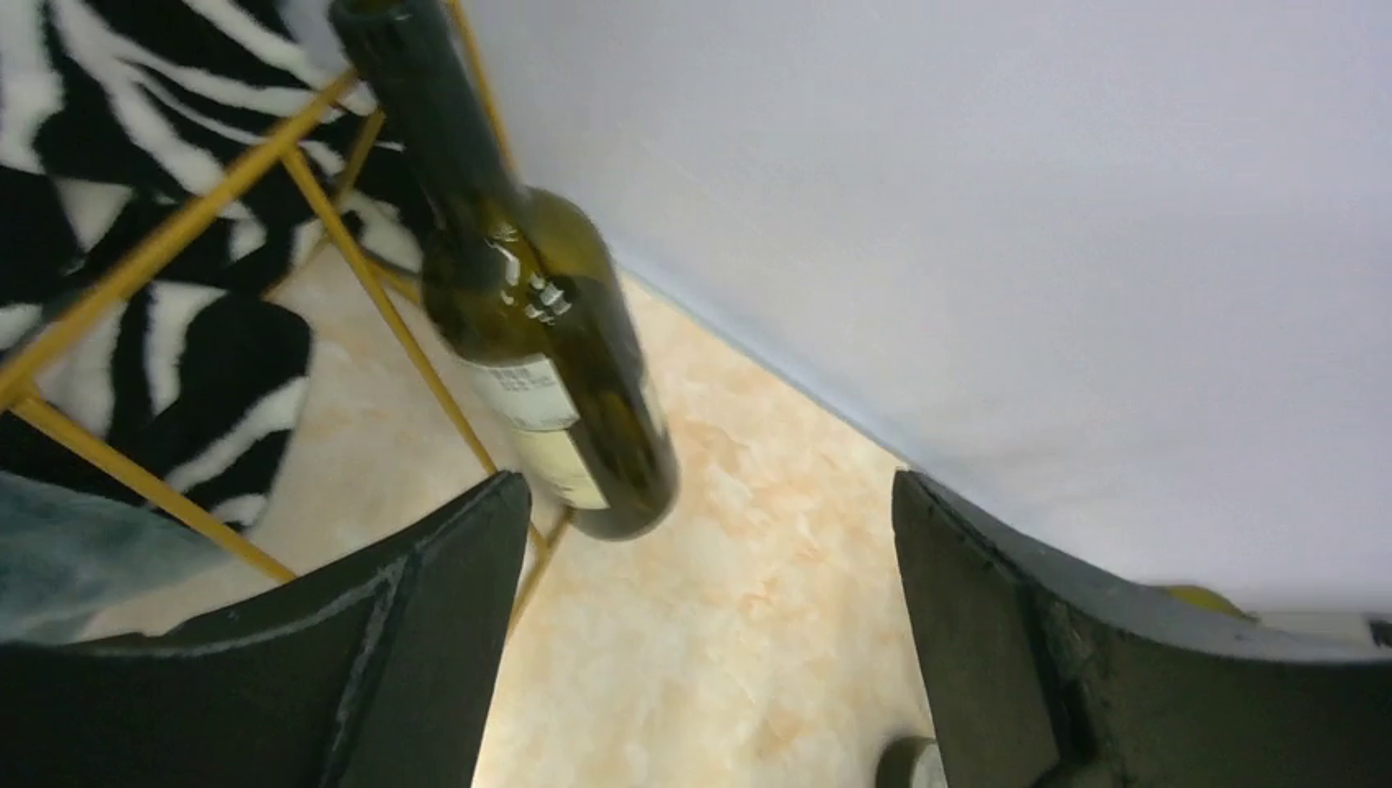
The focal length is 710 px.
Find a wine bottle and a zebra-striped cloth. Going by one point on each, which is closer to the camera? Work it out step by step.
Wine bottle: pixel (519, 283), depth ≈ 24.8 cm
Zebra-striped cloth: pixel (151, 82), depth ≈ 29.8 cm
Compare the depths: 24.8 < 29.8
Closer: wine bottle
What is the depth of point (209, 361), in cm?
30.6
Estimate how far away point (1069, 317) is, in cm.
46.0
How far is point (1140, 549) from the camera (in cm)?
74.0
